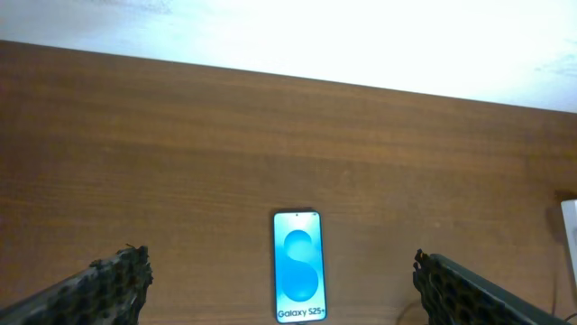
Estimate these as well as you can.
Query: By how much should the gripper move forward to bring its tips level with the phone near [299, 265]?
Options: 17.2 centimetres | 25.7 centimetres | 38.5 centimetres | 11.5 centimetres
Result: 25.7 centimetres
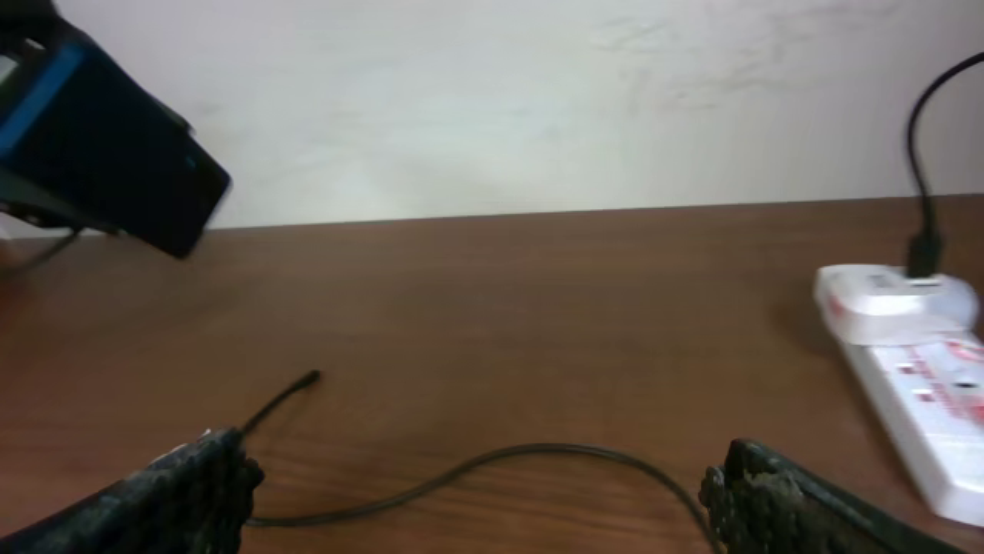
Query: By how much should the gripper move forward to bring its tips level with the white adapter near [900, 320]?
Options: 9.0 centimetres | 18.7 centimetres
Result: 18.7 centimetres
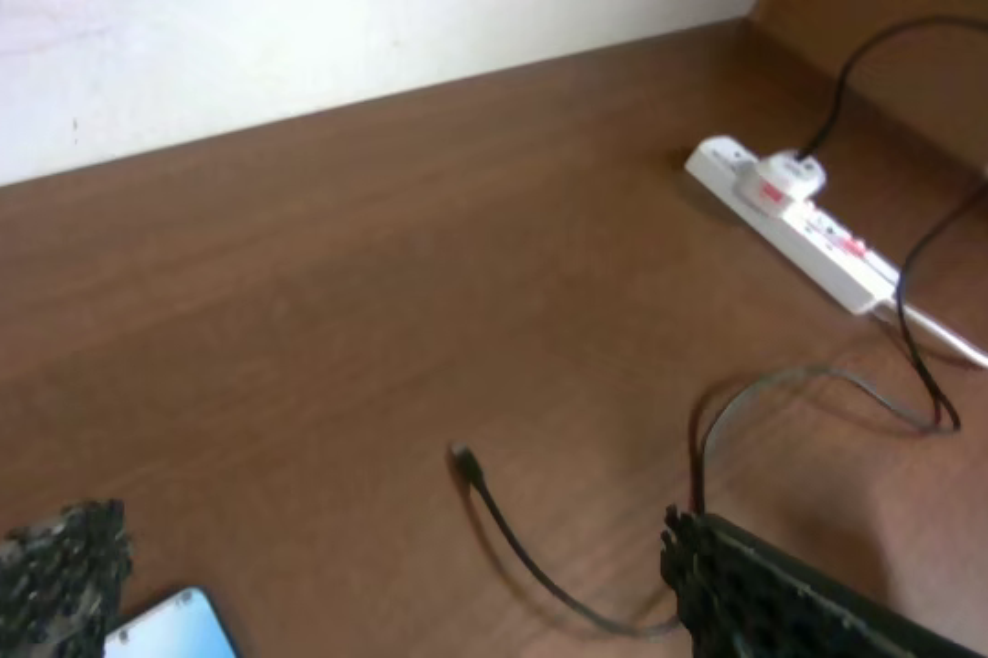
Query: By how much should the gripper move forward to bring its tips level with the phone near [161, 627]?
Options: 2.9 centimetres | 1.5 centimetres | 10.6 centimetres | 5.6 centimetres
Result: 10.6 centimetres
